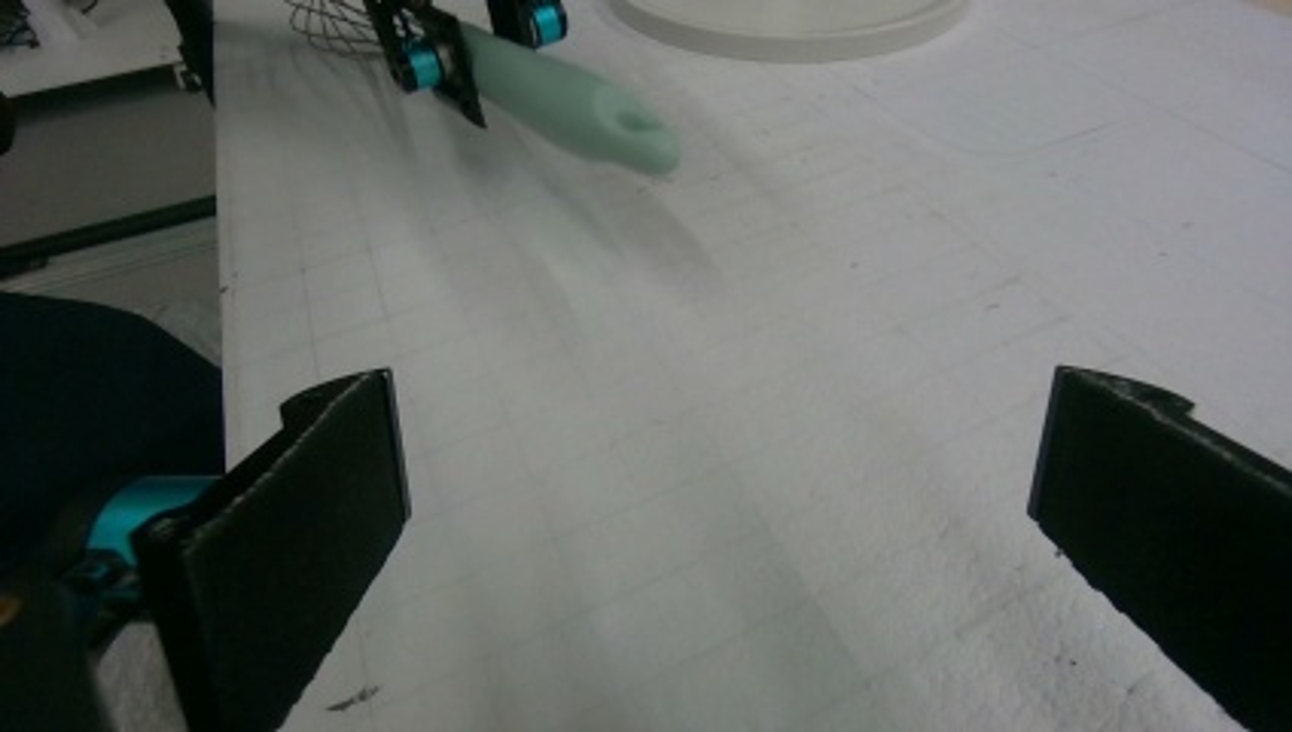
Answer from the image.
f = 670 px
How wide is the mint-green handle at (553, 96), for grasping purposes? Use cm.
=> 2.1
